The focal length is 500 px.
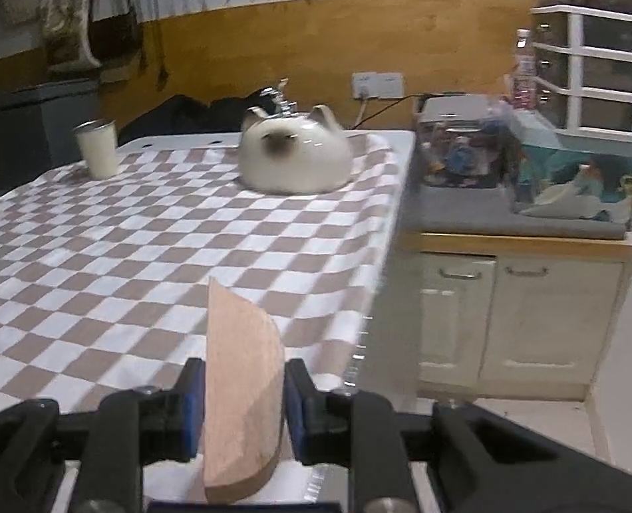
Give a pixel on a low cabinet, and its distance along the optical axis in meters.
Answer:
(518,313), 1.179 meters

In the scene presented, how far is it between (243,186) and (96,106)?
4.478 feet

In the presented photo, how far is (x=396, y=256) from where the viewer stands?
613 mm

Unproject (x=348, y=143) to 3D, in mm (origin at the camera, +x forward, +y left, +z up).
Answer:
(717, -49, 166)

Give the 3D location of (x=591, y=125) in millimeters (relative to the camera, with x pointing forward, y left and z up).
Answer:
(978, -635, 288)

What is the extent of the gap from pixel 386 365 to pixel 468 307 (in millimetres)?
716

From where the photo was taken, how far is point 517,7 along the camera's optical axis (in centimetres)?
136.7

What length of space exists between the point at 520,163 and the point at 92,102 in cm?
155.7

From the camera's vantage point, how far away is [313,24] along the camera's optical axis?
154.0 cm

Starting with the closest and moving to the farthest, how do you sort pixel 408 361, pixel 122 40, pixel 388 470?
pixel 388 470 → pixel 408 361 → pixel 122 40

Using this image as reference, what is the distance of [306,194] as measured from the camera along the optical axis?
0.69m

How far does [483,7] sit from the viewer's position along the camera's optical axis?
1.40m

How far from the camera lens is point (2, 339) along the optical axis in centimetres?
39.2

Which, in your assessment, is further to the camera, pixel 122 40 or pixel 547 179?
pixel 122 40

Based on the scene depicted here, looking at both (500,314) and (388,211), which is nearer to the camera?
(388,211)

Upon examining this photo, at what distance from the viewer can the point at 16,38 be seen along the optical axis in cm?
177.8

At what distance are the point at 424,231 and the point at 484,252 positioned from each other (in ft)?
0.51

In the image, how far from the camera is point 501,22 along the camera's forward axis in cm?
139.9
